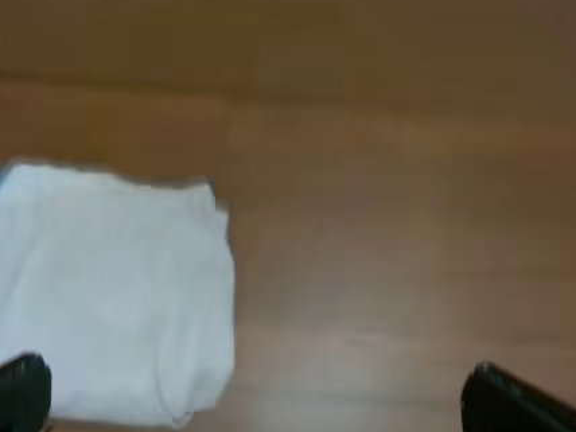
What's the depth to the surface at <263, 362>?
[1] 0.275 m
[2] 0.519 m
2

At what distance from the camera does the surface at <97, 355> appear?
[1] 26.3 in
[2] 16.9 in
2

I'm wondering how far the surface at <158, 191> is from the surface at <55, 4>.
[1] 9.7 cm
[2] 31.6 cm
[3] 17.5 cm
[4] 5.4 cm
2

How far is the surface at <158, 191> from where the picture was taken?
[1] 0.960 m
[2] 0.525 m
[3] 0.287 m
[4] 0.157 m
2

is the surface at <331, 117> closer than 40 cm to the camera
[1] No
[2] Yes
1

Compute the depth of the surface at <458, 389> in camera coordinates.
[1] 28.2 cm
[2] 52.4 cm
2

